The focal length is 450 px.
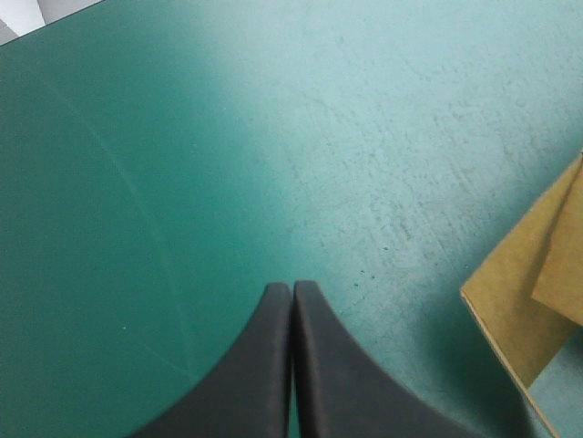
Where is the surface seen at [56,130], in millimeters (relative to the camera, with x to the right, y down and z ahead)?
(-254, -73, 499)

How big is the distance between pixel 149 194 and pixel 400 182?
0.817 feet

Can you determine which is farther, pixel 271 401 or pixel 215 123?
pixel 215 123

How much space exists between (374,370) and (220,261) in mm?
362

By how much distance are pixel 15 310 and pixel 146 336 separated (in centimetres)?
13.8

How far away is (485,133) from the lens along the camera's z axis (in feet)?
1.407

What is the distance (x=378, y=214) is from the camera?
42.0 cm

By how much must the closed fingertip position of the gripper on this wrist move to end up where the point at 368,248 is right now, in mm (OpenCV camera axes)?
(72, 16, 292)

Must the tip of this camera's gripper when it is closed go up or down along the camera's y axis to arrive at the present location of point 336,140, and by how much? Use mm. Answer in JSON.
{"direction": "up", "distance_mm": 87}

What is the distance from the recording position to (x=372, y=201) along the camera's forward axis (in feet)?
1.395

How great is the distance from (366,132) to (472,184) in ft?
0.360

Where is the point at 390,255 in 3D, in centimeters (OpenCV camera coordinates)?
(9.2, 5.4, 40.7)

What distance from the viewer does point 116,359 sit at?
41.5 centimetres

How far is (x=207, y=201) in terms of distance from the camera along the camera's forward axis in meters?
0.448

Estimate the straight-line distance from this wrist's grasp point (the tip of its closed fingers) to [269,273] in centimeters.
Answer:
30.1

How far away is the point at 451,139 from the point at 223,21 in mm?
281

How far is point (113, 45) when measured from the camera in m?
0.523

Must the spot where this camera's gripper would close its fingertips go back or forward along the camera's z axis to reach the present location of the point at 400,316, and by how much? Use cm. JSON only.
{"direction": "forward", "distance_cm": 27.2}

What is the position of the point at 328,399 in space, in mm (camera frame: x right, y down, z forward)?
(6, 30, 67)

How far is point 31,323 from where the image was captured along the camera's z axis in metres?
0.437

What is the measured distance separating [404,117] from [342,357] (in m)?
0.395

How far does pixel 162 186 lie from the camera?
460mm

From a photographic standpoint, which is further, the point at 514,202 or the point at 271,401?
the point at 514,202

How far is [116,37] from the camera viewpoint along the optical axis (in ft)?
1.725

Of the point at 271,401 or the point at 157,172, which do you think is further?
the point at 157,172
